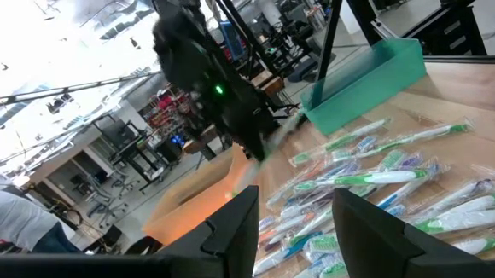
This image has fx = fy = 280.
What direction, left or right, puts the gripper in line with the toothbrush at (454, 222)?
right
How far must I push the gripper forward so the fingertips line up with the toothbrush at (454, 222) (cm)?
11.6 centimeters
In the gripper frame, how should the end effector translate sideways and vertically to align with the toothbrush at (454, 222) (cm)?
15.1 centimeters to the right and 8.5 centimeters down
